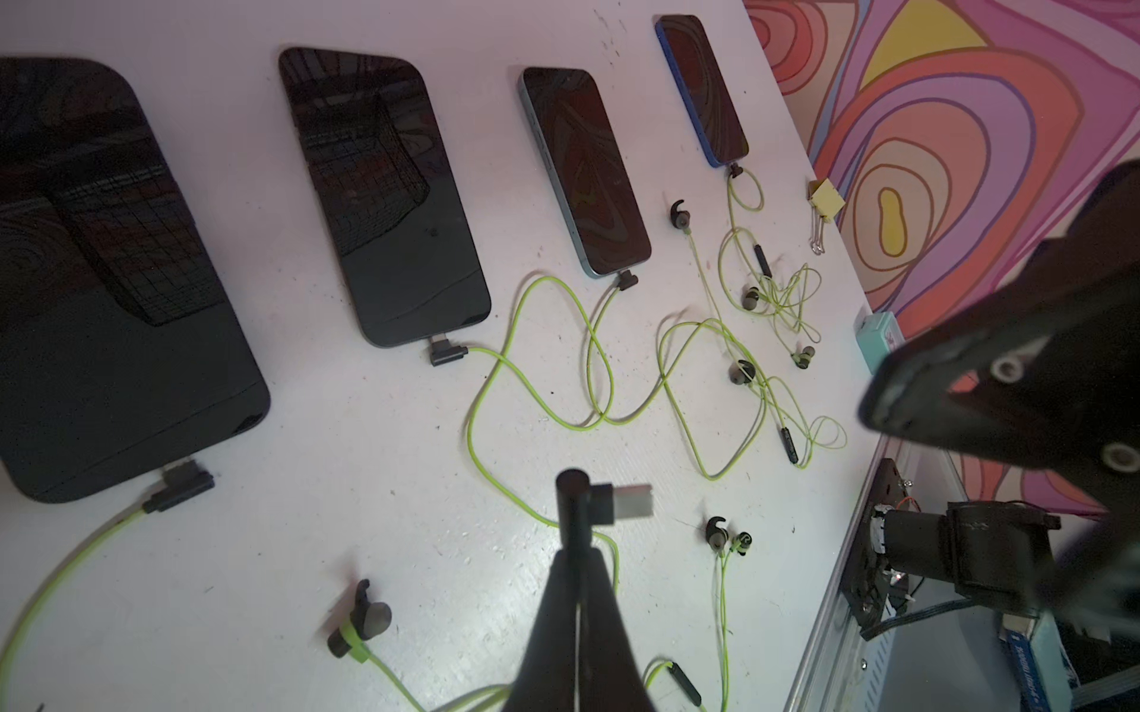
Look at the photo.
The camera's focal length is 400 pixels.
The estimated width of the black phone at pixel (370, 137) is 7.3 cm.
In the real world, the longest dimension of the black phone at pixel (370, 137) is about 15.1 cm.
